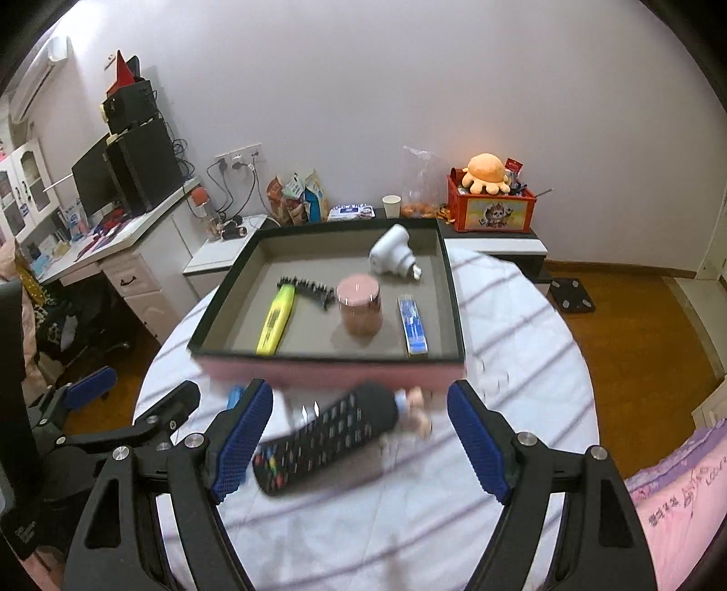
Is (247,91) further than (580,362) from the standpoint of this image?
Yes

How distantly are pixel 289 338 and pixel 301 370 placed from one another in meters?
0.085

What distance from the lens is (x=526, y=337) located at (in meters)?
0.279

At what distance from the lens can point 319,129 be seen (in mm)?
953

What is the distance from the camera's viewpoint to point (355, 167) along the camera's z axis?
1067 millimetres

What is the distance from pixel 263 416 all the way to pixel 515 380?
24.6 cm

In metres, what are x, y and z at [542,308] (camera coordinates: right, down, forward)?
(0.234, -0.003, 0.302)

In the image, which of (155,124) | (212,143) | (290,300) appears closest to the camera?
(290,300)

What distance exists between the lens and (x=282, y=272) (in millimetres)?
418

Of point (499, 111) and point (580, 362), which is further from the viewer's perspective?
point (499, 111)

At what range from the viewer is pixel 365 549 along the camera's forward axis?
163 mm

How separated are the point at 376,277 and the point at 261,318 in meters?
0.163

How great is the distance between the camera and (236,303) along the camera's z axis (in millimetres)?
363

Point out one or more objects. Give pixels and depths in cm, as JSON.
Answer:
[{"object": "black remote", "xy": [325, 439], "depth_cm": 19.9}]

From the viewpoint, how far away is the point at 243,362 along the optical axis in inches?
10.06

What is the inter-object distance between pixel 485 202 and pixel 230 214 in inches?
45.53

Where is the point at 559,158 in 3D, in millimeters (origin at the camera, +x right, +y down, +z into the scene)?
(907, -691, 884)

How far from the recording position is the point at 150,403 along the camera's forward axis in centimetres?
27.6
